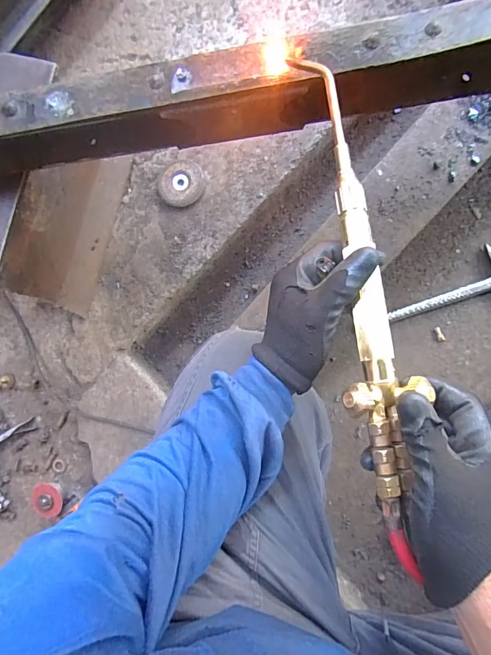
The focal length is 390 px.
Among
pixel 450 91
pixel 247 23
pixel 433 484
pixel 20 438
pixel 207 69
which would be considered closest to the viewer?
pixel 433 484

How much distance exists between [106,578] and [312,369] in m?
0.227

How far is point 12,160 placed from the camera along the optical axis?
0.513 m

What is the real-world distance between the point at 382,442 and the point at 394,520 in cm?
5.9

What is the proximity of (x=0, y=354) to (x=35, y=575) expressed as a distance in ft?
2.256

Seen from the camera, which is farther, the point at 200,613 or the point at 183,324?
the point at 183,324

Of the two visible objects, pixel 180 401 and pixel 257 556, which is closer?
pixel 257 556

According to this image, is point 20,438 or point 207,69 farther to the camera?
point 20,438

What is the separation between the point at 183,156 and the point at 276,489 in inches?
24.41

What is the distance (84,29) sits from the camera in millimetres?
799

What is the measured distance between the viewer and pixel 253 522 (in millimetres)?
384

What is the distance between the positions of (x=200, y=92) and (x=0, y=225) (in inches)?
13.13

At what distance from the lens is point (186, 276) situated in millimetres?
752

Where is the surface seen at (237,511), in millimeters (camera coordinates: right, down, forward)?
(-8, 166, 356)

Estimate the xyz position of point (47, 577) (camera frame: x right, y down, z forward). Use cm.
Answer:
(-13.2, 16.6, 25.9)

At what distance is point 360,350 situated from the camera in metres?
0.339

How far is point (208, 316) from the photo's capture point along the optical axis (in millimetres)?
853

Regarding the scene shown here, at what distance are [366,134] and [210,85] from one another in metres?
0.514

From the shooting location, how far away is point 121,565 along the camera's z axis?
0.969 ft

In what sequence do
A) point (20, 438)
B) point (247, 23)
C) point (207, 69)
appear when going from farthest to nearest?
1. point (20, 438)
2. point (247, 23)
3. point (207, 69)

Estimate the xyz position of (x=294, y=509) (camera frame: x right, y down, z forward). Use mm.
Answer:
(50, 188, 407)

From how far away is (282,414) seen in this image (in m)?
0.371

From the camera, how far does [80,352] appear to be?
78.1 cm
